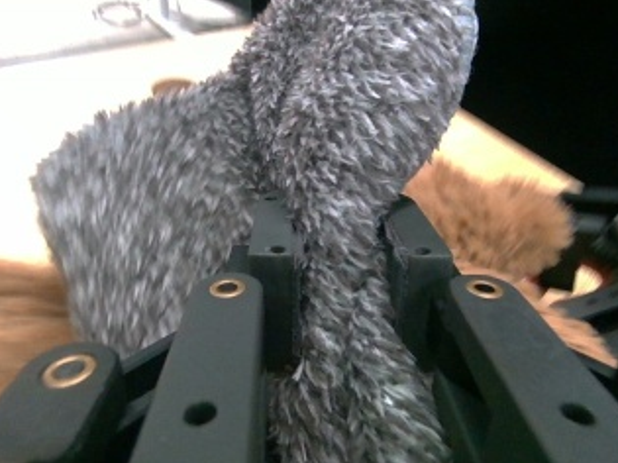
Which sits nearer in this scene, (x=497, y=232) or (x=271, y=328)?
(x=271, y=328)

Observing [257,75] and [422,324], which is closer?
[422,324]

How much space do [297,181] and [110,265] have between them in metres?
0.054

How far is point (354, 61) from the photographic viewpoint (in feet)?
0.311

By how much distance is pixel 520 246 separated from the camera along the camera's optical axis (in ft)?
0.588

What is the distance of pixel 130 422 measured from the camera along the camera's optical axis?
62 mm

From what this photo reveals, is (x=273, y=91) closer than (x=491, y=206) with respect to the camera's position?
Yes

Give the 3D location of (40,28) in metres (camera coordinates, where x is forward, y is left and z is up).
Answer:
(1.655, 1.057, 0.799)

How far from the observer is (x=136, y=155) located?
4.89 inches

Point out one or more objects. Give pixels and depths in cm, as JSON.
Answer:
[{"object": "grey garment", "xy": [322, 144], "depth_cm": 9.4}]

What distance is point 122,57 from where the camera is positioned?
42.8 centimetres

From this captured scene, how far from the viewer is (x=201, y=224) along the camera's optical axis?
0.366ft

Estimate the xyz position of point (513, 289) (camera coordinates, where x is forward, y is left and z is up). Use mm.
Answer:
(76, -36, -10)

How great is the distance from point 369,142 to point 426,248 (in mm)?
26

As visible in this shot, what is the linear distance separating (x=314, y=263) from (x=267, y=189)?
2.8cm

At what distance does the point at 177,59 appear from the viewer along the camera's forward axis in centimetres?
44.4

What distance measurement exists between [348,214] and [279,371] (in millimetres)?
36

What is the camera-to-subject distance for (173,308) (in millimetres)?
103
